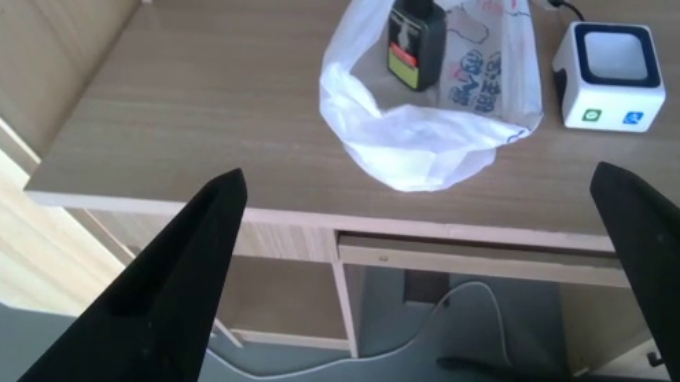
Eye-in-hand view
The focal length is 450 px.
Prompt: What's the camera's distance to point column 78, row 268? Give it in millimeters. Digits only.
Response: 783

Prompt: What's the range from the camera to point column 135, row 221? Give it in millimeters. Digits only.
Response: 525

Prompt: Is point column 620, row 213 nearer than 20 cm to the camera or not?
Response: Yes

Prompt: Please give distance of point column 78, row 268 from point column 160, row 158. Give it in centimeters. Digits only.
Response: 41.7

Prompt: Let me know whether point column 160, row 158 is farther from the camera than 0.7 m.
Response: No

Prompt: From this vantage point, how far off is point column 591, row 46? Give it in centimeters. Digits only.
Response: 46.8

